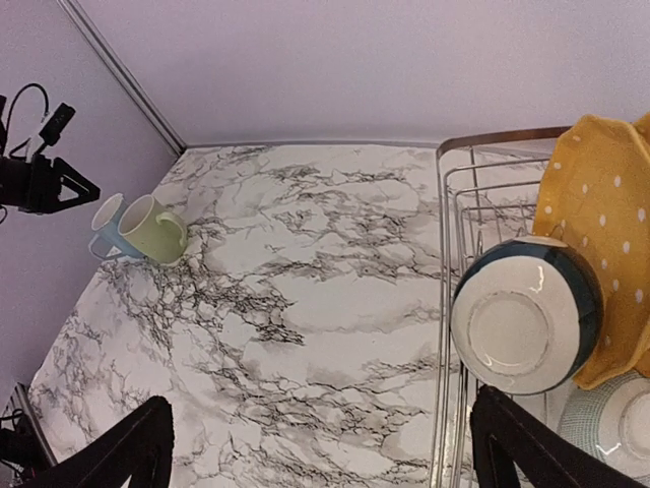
Q1. Give me the direct distance from the surface at [223, 84] to the surface at [93, 150]. In cm, please. Tell me briefly.
A1. Looks like 36.1 cm.

Q2. I need to know if the surface at [370, 136] is closer than 100 cm to the camera. Return a boolean.
A2. True

Q3. i need the depth for the surface at [501, 377]
In cm, please. Tell me briefly.
A3. Somewhere near 19.0 cm.

Q4. In this picture, how far from the camera is the surface at [223, 84]? In cm, please. Tell me briefly.
A4. About 59.5 cm from the camera.

